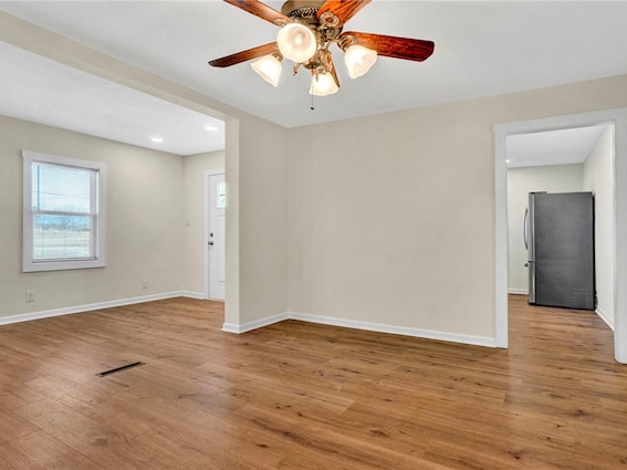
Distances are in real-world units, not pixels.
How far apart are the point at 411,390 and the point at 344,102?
111 inches

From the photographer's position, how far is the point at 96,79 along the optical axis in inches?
135

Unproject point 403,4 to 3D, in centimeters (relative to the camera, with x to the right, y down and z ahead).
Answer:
(54, -138, 219)

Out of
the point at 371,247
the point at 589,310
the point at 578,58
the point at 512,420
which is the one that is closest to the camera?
the point at 512,420

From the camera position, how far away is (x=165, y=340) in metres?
3.85

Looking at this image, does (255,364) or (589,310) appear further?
(589,310)

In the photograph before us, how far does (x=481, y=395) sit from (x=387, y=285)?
176 centimetres

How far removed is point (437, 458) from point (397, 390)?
78cm

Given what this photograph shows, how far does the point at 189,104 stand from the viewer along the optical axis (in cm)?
361

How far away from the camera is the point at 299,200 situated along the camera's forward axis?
15.7ft

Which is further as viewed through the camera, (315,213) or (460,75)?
(315,213)

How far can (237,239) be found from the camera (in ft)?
13.6

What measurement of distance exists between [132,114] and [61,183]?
1.68 meters

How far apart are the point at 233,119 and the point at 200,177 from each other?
107 inches

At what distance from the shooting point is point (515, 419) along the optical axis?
211 centimetres

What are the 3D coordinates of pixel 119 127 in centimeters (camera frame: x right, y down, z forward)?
(-260, -144, 500)

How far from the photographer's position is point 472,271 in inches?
143

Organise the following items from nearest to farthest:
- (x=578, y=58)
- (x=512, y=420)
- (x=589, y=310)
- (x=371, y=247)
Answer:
(x=512, y=420), (x=578, y=58), (x=371, y=247), (x=589, y=310)

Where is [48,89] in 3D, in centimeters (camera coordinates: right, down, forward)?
(-264, -145, 371)

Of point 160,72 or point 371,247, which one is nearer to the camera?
point 160,72

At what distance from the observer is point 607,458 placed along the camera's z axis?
174cm

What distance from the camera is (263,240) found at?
14.7 ft

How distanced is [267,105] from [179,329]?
273 cm
